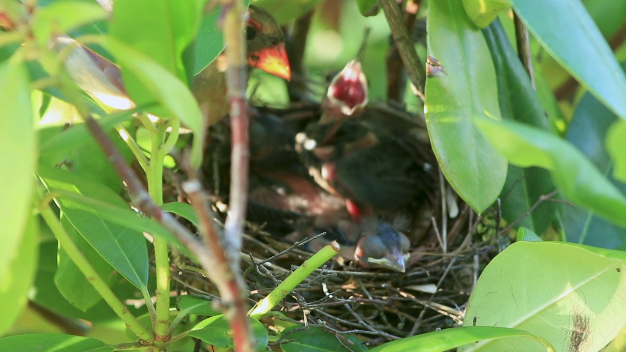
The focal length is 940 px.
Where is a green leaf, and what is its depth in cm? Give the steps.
Location: (526, 114)
Edge pixels: (496, 20), (538, 232)
Size in the image = sqrt((538 - 496)^2 + (232 - 20)^2) = 216 px
Physical size: about 7.9 cm
Distance = focal length * physical size / size in the image = 940 * 7.9 / 216 = 34.4 cm
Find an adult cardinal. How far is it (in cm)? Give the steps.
Location: (258, 57)
Edge pixels: (200, 110), (279, 26)
Size in the image = sqrt((279 - 200)^2 + (110 - 26)^2) = 115 px
Physical size: about 4.8 cm
Distance = focal length * physical size / size in the image = 940 * 4.8 / 115 = 39.2 cm
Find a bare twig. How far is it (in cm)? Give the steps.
Location: (524, 48)
Edge pixels: (516, 13), (534, 89)
Size in the image = sqrt((534 - 516)^2 + (89 - 13)^2) = 78 px
Physical size: about 2.9 cm
Distance = focal length * physical size / size in the image = 940 * 2.9 / 78 = 34.9 cm
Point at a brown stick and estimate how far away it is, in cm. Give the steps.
Location: (298, 56)
Edge pixels: (294, 100), (303, 15)
Size in the image = sqrt((303 - 294)^2 + (100 - 15)^2) = 85 px
Physical size: about 4.1 cm
Distance = focal length * physical size / size in the image = 940 * 4.1 / 85 = 45.3 cm
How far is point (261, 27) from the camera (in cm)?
38.9
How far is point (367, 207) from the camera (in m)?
0.440
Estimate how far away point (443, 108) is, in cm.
29.3
